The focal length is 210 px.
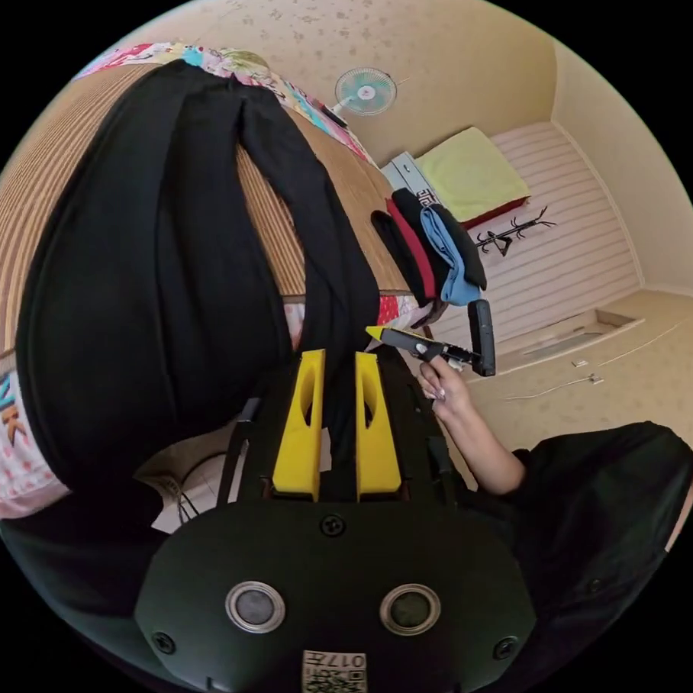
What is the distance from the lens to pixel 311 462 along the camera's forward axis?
6.6 centimetres

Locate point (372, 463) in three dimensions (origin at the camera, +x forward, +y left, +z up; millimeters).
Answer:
(66, -9, -39)

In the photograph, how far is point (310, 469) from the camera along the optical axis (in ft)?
0.208

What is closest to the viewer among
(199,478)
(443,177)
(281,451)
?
(281,451)

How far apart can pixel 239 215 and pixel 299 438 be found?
23.2 cm

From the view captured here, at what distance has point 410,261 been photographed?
668mm

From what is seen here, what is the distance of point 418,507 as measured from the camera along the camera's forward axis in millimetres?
47

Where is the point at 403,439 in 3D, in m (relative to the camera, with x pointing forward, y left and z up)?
(0.074, -0.021, -0.034)

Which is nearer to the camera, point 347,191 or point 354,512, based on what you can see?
point 354,512

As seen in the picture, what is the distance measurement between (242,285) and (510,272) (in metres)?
2.961

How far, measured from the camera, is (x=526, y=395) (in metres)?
1.118

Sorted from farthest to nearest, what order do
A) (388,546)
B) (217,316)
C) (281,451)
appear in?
(217,316)
(281,451)
(388,546)

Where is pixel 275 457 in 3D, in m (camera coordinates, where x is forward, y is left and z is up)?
(0.066, 0.024, -0.038)

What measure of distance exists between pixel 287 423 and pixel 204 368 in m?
0.125

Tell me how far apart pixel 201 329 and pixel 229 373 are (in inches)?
1.92

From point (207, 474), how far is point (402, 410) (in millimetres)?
884

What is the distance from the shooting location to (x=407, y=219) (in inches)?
26.55

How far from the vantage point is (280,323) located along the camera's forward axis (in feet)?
0.707

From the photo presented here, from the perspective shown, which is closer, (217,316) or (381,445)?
(381,445)

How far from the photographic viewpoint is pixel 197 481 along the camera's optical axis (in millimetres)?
579

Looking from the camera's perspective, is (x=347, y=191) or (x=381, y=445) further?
(x=347, y=191)

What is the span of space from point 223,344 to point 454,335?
126.19 inches

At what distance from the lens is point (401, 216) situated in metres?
0.683
